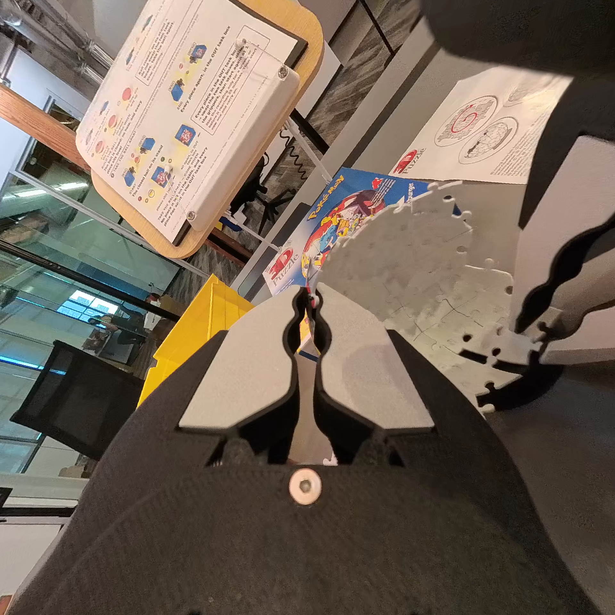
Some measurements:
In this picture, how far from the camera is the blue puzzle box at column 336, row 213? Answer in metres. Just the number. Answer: 0.314
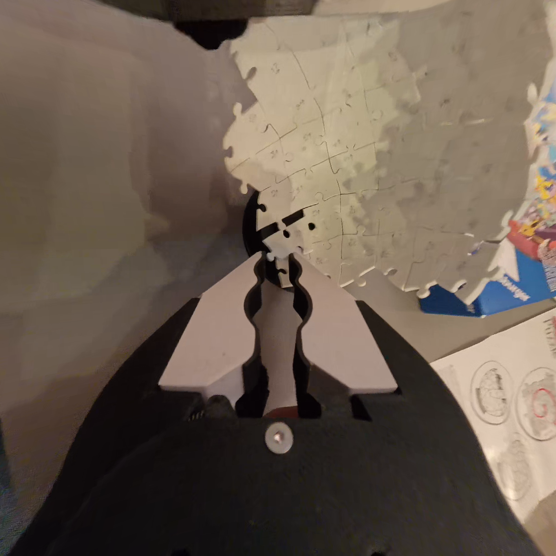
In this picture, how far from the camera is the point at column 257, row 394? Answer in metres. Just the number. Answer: 0.155
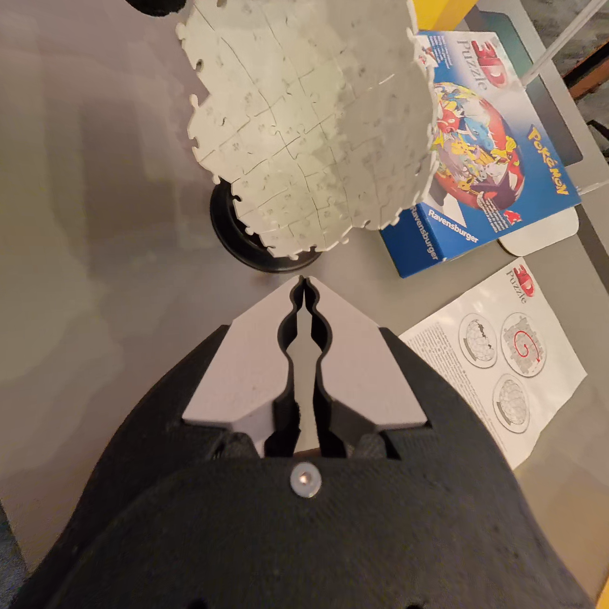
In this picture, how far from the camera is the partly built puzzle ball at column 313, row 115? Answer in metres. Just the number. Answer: 0.161
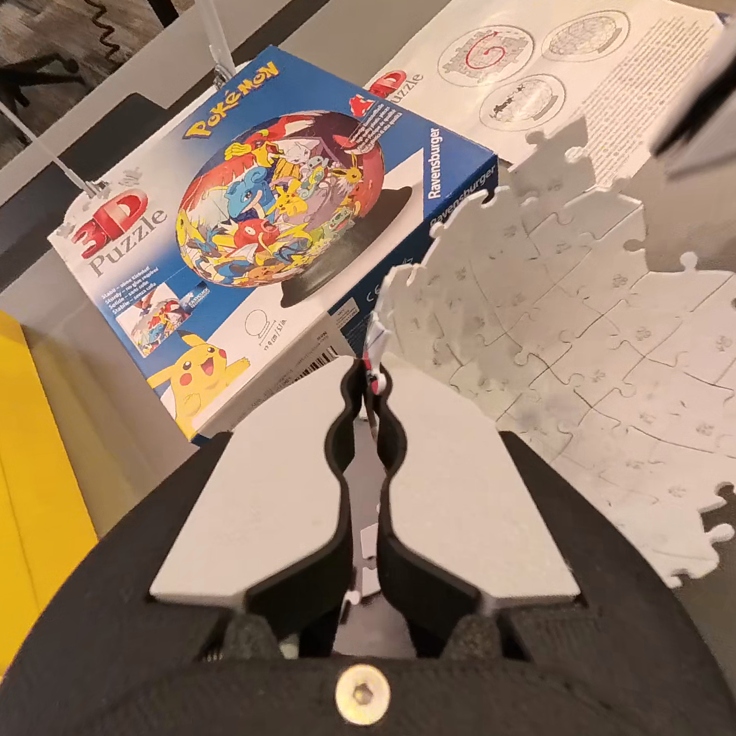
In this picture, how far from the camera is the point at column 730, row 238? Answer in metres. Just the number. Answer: 0.208
